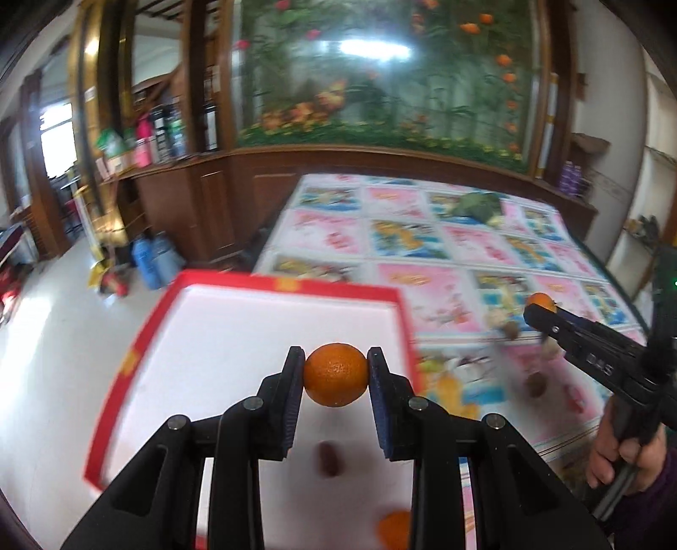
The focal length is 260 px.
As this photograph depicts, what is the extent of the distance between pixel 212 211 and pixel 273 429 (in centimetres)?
152.6

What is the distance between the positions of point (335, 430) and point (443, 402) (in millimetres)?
102

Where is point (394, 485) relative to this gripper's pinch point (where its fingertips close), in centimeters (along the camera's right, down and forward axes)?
(4.4, 11.3, 1.9)

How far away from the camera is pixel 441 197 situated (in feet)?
1.858

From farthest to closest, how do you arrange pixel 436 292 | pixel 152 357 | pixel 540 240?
pixel 540 240
pixel 436 292
pixel 152 357

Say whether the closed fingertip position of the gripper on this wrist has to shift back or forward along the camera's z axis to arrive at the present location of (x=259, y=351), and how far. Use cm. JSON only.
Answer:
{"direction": "forward", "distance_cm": 10.4}

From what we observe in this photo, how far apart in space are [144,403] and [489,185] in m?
1.604

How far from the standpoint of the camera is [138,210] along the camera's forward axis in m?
1.521

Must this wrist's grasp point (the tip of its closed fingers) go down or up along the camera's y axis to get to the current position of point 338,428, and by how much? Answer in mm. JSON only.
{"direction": "down", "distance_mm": 77}

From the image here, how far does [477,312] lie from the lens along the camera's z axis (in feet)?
0.978

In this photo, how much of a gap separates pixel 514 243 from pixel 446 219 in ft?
0.520

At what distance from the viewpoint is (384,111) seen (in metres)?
1.124

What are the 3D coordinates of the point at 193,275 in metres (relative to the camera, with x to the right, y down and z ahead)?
(-0.169, -0.013, 0.277)

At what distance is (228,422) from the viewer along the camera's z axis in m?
0.063

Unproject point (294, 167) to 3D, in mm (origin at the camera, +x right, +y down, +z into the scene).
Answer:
(-213, -615, 1243)

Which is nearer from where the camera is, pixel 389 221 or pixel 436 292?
pixel 436 292

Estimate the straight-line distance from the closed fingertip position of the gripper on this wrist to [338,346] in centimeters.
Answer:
1.4

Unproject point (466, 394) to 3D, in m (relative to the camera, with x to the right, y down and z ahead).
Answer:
(0.125, 0.103, 0.211)

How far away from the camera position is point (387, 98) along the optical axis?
107.1 centimetres

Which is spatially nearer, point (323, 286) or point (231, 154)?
point (323, 286)

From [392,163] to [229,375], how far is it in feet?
4.167

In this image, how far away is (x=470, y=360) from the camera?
242 mm

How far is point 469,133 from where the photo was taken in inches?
44.82

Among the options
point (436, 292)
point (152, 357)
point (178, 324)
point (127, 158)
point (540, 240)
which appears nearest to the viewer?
point (152, 357)

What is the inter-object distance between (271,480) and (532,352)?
1.005 ft

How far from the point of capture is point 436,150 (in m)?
1.197

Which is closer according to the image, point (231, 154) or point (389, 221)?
point (389, 221)
